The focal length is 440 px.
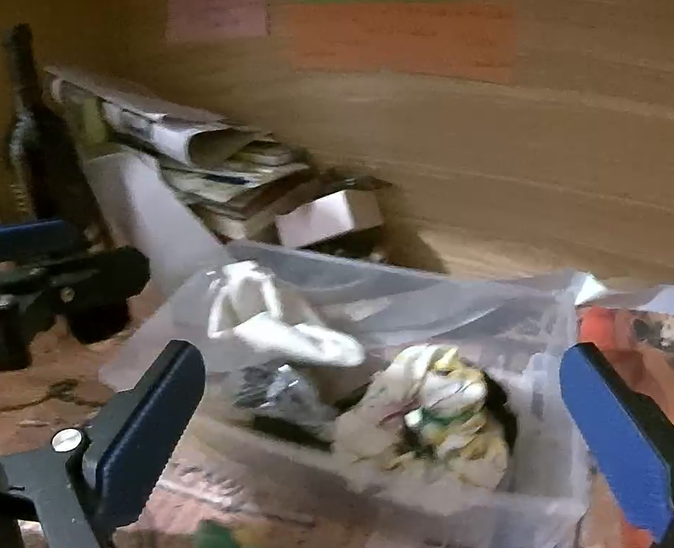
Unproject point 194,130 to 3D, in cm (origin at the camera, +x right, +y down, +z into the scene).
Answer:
(-11.8, -11.3, 33.1)

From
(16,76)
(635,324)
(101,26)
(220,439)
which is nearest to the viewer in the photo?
(220,439)

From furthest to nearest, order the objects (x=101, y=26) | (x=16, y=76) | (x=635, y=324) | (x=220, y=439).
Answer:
(x=101, y=26) → (x=635, y=324) → (x=16, y=76) → (x=220, y=439)

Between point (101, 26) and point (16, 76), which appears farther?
point (101, 26)

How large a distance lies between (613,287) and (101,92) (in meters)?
0.50

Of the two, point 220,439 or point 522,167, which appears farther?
point 522,167

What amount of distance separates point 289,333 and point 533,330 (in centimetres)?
17.1

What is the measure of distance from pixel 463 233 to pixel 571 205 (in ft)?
0.34

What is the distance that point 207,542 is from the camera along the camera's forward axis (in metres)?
0.20

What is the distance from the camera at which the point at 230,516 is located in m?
0.23

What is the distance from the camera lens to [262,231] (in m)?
0.39

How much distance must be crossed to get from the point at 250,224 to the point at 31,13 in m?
0.35

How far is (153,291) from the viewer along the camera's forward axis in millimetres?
328

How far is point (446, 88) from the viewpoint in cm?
33.1

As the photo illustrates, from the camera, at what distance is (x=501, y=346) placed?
32.5 centimetres

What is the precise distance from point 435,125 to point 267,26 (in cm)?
19.2

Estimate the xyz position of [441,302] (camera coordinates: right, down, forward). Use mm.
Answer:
(76, 22, 315)

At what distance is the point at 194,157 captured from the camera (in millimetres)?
351

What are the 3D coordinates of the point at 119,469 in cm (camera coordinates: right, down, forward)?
(-4.2, 3.7, 7.0)

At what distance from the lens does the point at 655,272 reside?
0.32 metres

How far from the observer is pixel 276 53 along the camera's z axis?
0.39m

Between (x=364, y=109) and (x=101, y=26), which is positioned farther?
(x=101, y=26)

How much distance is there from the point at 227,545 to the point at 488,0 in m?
0.41
